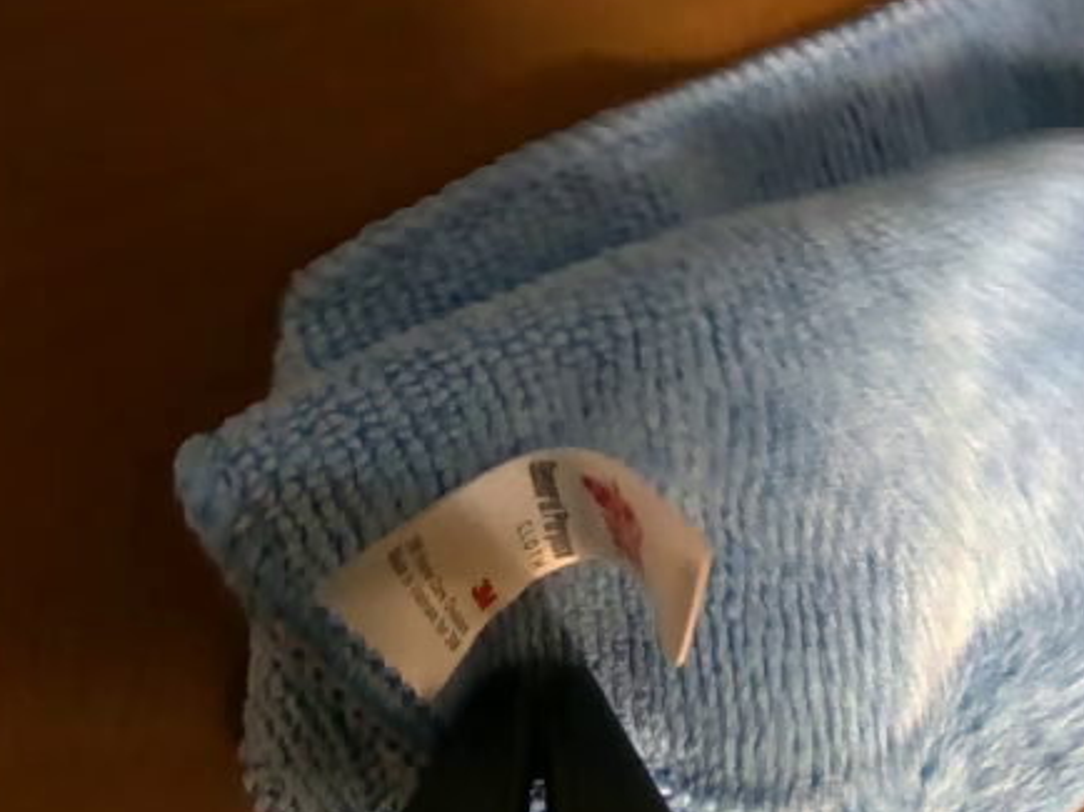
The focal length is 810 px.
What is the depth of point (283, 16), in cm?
7.6
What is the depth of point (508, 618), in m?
0.098
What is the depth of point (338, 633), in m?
0.089
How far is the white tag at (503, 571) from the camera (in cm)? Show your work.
Real size ≈ 4.9 cm
Opposite edges: (318, 597), (706, 544)
Size in pixels = √((706 - 318)² + (597 - 544)²) = 392 px
Depth = focal length × real size / size in pixels = 810 × 4.9 / 392 = 10.1 cm
